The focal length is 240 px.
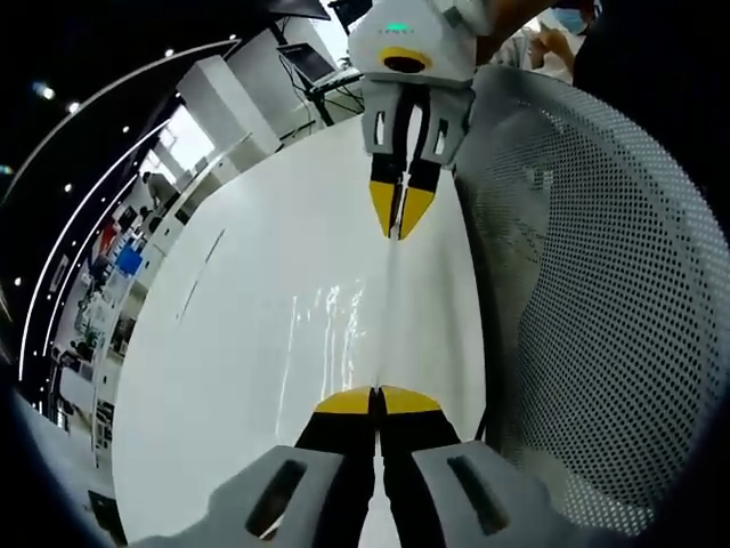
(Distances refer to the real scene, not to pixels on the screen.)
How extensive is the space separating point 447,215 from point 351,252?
0.13 metres

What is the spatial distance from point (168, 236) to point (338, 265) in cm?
244.5

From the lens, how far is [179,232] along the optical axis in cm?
185.7

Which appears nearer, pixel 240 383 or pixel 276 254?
pixel 240 383

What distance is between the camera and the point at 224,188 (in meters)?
0.93

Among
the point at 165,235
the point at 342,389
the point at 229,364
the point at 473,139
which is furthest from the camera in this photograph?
the point at 165,235

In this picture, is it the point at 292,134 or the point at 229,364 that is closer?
the point at 229,364

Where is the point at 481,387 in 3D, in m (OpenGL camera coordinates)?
(0.087, -0.088, -0.163)

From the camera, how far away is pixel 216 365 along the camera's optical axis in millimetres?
294

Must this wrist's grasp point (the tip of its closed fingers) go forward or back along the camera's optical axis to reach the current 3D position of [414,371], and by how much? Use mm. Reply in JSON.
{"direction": "forward", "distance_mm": 70}

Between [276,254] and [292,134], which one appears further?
[292,134]

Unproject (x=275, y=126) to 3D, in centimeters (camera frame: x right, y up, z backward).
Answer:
(-203.7, 314.8, -409.2)

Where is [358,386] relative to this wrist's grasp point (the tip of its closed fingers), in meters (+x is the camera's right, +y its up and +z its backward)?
(-0.010, -0.051, -0.081)

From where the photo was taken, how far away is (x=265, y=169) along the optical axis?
76.0 cm

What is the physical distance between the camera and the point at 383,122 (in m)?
0.16

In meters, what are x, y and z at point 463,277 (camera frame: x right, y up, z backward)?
(0.089, -0.002, -0.225)

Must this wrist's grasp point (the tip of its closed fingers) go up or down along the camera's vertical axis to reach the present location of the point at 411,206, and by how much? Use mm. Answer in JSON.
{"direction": "up", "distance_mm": 105}

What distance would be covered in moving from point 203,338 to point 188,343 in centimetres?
6.6

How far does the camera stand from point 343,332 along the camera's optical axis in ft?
0.81

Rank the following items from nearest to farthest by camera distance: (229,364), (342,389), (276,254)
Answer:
(342,389) → (229,364) → (276,254)

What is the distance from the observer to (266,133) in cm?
359.5

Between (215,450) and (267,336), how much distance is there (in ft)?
0.63

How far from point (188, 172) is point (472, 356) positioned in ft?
17.66

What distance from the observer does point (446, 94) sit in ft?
0.42

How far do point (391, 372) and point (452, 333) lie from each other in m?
0.06

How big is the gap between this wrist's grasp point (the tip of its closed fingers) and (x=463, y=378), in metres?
0.10

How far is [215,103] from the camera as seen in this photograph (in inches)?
104.22
